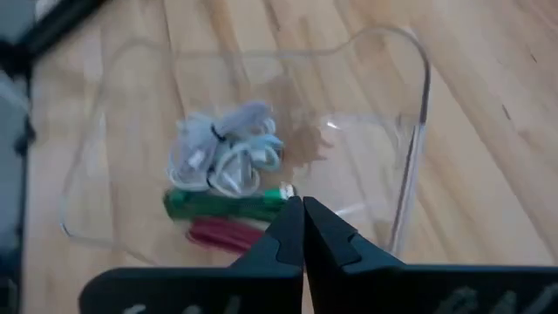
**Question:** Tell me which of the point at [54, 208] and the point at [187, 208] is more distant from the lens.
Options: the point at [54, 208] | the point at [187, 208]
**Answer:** the point at [54, 208]

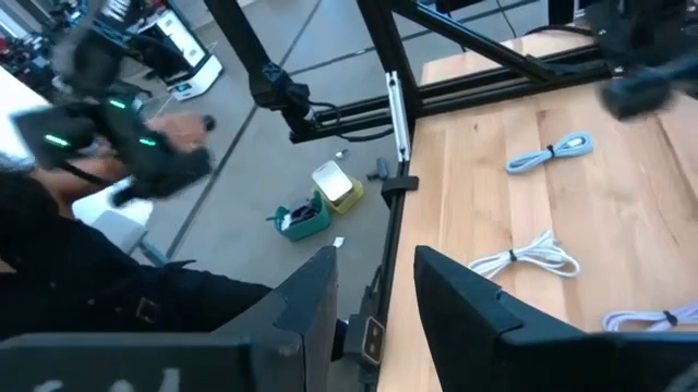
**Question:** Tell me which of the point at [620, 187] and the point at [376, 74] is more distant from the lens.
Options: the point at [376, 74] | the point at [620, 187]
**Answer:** the point at [376, 74]

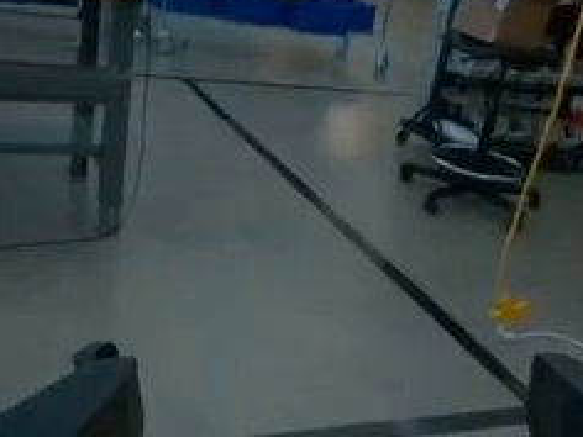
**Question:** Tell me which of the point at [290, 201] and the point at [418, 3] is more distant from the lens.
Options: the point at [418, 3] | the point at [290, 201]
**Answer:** the point at [418, 3]

